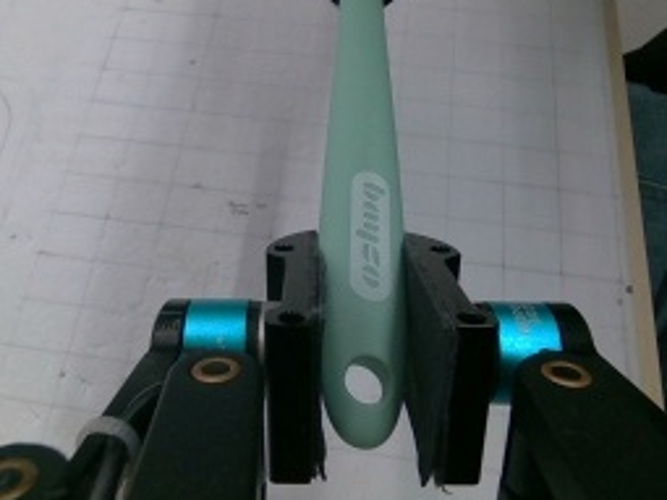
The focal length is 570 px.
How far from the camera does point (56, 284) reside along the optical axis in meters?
0.224

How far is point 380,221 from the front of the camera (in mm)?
114

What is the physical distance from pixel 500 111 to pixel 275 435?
0.731 feet

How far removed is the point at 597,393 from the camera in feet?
0.224

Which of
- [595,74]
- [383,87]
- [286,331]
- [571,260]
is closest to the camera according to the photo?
[286,331]

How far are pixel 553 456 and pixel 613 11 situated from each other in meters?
0.296

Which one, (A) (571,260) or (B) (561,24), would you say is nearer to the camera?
(A) (571,260)

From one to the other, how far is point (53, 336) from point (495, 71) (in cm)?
22.8

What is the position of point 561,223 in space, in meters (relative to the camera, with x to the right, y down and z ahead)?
(0.095, -0.011, 0.243)

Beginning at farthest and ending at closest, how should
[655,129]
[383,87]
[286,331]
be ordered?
[655,129], [383,87], [286,331]

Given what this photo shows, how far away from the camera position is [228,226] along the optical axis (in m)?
0.237

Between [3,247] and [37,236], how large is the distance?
1.4 cm

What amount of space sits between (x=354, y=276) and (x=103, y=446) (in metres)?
0.052

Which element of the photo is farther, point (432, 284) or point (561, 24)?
point (561, 24)

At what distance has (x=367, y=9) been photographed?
0.175 meters

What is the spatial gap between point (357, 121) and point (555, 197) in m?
0.141

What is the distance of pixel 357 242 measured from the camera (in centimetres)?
10.9

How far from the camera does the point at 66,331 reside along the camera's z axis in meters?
0.216

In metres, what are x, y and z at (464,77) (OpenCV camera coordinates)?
(0.061, -0.082, 0.272)

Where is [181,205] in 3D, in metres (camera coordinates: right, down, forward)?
(-0.065, -0.019, 0.240)

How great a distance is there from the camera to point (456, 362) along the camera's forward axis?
0.078m

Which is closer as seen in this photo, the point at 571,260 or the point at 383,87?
the point at 383,87

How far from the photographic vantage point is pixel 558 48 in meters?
0.282
